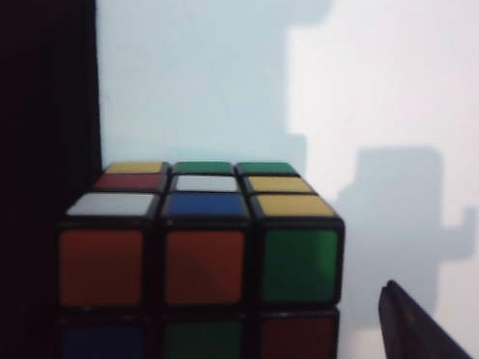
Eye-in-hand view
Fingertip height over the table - 4.8 cm
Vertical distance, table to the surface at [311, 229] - 5.6 cm
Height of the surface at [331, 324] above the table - 5.7 cm
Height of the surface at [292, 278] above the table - 5.6 cm
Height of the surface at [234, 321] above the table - 5.7 cm
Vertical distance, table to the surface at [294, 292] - 5.7 cm
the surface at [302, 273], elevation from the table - 5.6 cm
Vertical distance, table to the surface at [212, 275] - 5.6 cm
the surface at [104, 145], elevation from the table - 0.0 cm
